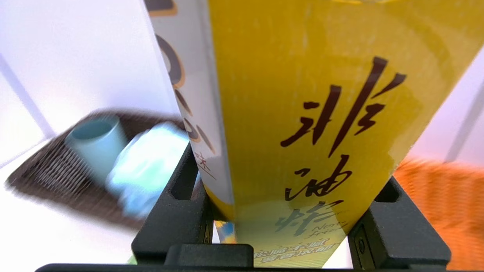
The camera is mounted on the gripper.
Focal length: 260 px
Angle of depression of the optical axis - 36°
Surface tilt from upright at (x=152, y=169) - 66°
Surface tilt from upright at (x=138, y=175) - 63°
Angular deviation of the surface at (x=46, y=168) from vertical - 46°
